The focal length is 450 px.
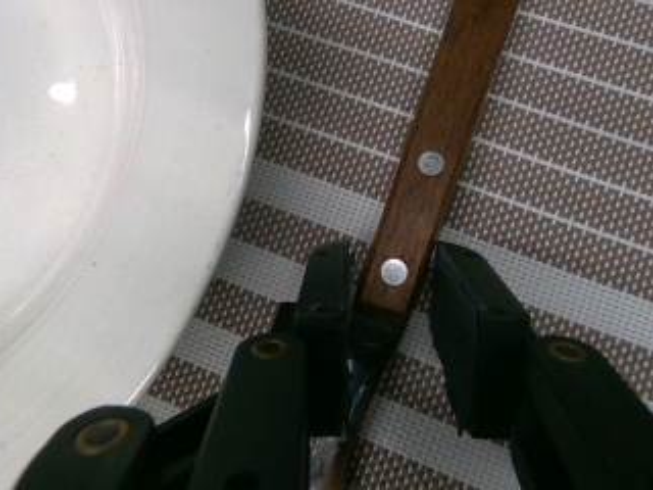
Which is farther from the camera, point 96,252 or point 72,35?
point 72,35

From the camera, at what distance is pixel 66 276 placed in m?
0.112

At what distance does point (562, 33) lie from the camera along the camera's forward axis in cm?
12.0

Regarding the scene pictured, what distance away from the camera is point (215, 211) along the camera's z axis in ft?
0.290

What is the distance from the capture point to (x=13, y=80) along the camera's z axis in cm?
13.0

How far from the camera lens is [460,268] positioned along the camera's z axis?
82mm

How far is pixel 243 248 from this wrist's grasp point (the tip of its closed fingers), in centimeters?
3.8

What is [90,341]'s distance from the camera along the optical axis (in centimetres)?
9.5

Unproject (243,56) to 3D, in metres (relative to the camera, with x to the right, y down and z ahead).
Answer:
(-0.017, -0.038, 0.090)

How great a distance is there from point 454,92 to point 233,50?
0.047 m

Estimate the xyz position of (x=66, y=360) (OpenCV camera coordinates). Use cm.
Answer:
(-5.4, 2.4, 9.5)

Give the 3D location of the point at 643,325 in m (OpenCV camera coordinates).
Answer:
(0.079, 0.020, 0.106)

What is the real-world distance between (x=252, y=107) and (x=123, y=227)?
40 millimetres

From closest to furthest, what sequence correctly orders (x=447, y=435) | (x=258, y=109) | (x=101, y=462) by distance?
(x=101, y=462) → (x=258, y=109) → (x=447, y=435)

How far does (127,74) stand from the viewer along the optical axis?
0.117 metres

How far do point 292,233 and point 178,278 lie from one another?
1.52 inches

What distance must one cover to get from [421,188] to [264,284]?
0.051m

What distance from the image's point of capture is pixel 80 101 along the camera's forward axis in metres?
0.125

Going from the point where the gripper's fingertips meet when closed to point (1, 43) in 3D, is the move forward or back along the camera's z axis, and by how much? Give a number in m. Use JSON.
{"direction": "forward", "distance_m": 0.020}

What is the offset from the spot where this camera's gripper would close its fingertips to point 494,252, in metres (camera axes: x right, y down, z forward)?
(0.029, -0.005, 0.002)

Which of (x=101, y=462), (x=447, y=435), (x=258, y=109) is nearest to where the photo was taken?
(x=101, y=462)

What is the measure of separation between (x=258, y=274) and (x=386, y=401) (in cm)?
4.7

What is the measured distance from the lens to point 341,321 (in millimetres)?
71

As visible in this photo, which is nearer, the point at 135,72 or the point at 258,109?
the point at 258,109

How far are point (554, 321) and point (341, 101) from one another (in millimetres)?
81

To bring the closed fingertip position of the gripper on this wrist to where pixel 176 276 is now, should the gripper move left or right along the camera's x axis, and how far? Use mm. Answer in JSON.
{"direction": "left", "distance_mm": 44}
